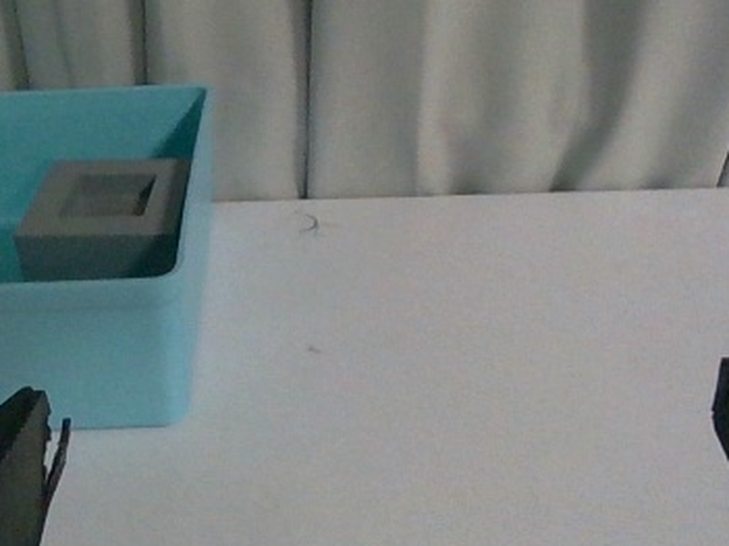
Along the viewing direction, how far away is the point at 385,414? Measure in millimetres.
462 mm
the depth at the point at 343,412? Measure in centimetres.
46.2 cm
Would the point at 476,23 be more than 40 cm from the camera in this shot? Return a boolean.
True
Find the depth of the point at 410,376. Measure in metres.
0.488 m
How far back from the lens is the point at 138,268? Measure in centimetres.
45.3 cm
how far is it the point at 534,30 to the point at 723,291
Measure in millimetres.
214 mm
